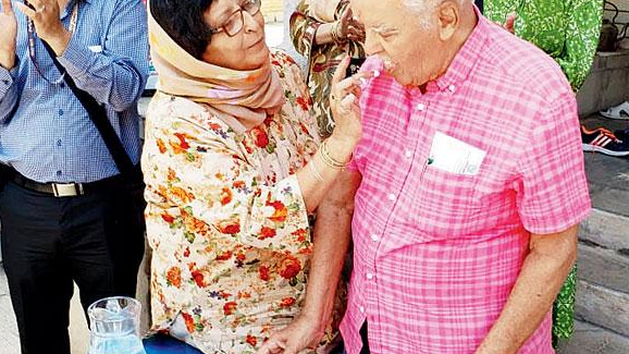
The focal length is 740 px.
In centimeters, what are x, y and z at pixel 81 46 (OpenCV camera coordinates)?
(-72, -40, 241)

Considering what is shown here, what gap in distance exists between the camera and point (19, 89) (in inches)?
99.5

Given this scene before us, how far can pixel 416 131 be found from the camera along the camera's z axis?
1.64 m

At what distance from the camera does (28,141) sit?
254 cm

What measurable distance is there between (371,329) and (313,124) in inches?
26.5

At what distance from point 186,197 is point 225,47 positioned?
1.21 feet

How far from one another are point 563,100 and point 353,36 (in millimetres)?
1095

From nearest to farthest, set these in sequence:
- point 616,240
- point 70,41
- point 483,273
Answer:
point 483,273, point 70,41, point 616,240

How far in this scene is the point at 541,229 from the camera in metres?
1.52

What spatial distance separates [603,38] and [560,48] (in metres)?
2.95

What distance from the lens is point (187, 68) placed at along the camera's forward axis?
179 cm

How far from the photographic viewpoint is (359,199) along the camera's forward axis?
1.80 m

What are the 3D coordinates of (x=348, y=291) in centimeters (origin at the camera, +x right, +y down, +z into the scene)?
(10, 33, 211)

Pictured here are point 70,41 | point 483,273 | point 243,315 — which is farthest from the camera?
point 70,41

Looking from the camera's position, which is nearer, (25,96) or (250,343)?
(250,343)

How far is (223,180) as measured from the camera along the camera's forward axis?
5.66ft

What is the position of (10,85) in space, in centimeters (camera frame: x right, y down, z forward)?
(-96, -29, 246)

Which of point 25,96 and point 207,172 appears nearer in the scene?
point 207,172

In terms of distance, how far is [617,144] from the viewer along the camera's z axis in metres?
4.45

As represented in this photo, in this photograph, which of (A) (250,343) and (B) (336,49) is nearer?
(A) (250,343)

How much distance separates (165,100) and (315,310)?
643 millimetres

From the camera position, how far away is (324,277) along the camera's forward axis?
1.91 metres

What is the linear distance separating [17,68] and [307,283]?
1.24 m
